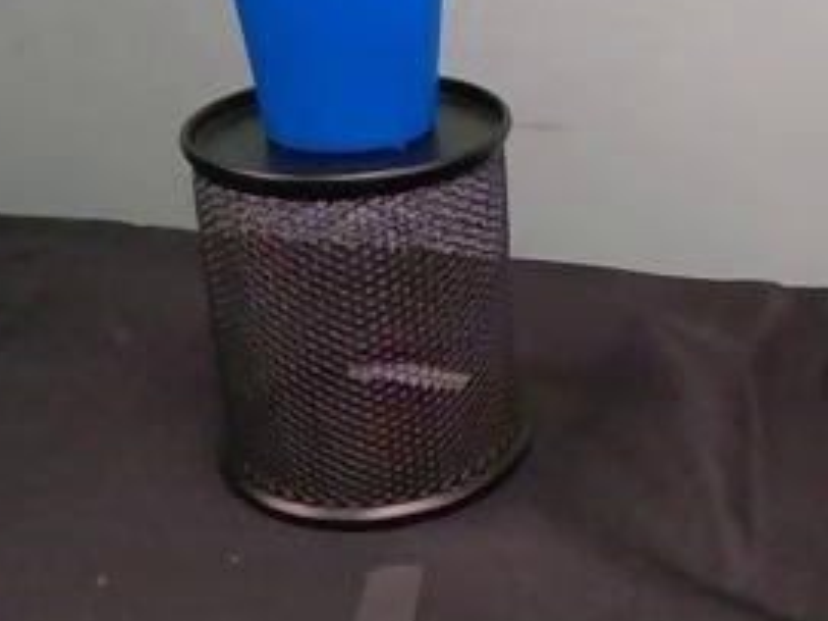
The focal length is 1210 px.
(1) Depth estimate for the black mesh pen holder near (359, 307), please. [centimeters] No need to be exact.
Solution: 29 cm.
